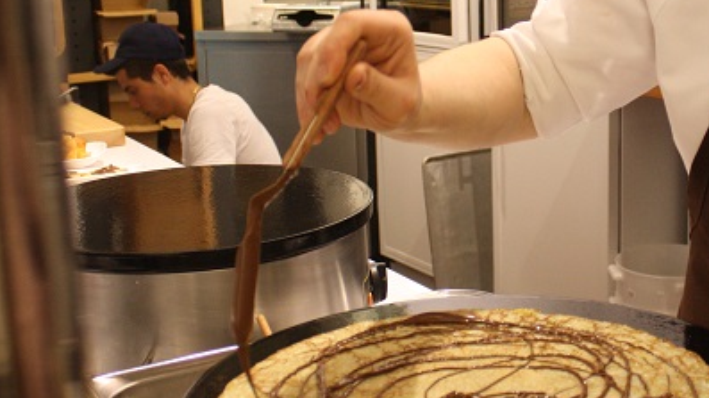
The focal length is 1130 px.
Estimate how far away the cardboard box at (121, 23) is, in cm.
565.2
